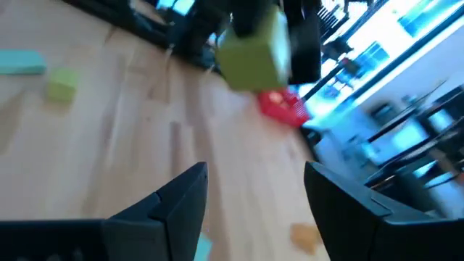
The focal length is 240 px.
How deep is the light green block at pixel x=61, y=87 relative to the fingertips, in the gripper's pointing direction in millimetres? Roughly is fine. 211 mm
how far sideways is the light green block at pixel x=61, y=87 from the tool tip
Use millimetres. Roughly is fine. 242 mm left
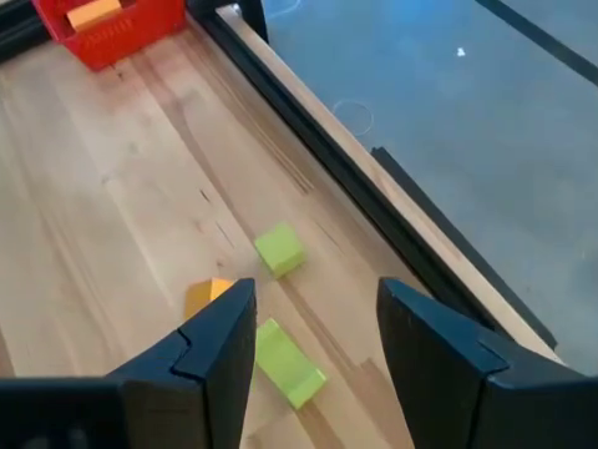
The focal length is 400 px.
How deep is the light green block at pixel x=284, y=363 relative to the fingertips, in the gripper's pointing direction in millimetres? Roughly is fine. 154 mm
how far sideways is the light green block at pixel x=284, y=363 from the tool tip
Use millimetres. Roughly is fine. 9 mm left
